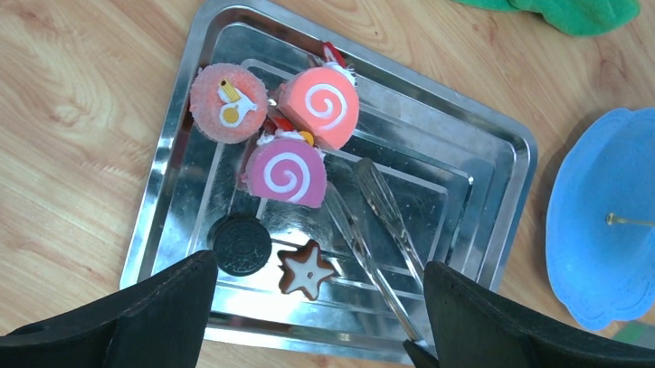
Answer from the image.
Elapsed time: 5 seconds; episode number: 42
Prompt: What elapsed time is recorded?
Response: The recorded elapsed time is 5 seconds.

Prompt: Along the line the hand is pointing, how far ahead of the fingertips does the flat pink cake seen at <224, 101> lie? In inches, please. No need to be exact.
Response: The gripper's remaining advance to be level with the flat pink cake seen at <224, 101> is 5 inches.

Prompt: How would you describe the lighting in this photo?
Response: The scene is brightly lit, with reflections visible on the metal tray.

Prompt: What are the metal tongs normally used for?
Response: Gripping and serving food

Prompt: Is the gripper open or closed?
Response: It is open

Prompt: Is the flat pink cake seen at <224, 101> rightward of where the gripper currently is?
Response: no

